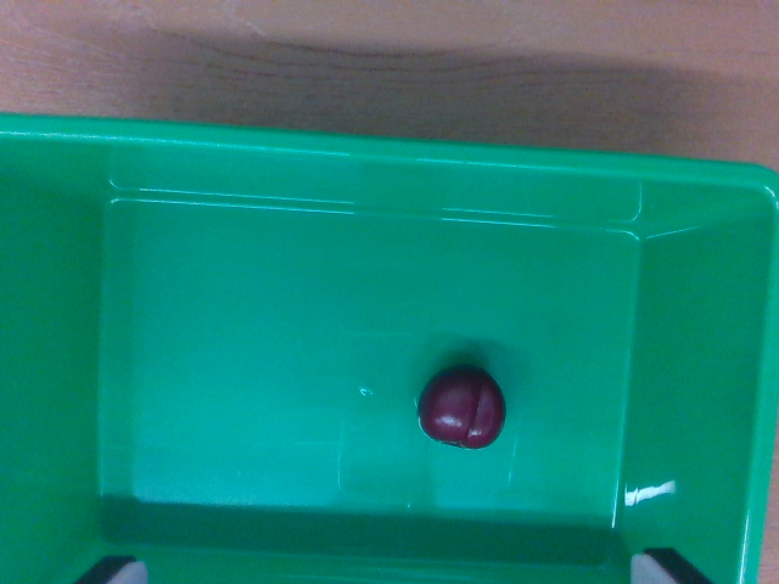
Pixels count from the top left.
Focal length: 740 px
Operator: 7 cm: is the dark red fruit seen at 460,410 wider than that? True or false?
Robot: false
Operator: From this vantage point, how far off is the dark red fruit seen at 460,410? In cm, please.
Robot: It's 44.8 cm away.
